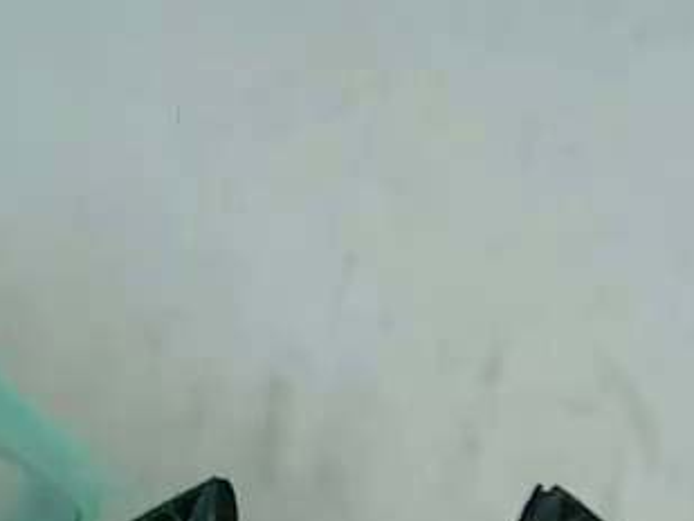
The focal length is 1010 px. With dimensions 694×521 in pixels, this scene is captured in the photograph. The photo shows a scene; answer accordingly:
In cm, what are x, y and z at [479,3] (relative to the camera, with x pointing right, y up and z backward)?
(3.7, 7.2, -29.9)

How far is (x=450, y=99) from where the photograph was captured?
283mm

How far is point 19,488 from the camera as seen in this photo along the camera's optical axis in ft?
0.790

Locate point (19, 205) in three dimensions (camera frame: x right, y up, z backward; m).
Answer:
(-0.093, 0.016, -0.287)

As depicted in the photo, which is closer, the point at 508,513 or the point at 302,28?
the point at 508,513

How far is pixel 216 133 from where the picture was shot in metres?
0.289

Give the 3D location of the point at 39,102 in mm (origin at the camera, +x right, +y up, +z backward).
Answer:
(-92, 47, -306)

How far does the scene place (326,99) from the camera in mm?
289

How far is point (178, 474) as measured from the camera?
236 mm

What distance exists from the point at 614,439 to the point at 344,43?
138mm

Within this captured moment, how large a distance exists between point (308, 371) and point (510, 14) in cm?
12.0

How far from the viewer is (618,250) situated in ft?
0.825

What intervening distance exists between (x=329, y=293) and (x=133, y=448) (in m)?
0.062

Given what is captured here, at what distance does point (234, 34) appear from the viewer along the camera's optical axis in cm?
30.7

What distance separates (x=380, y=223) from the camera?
0.266m

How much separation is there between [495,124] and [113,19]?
0.125 m

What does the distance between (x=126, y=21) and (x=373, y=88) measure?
8.4 centimetres

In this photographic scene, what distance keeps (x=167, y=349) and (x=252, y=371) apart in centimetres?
2.4

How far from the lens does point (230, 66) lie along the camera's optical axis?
0.301 meters
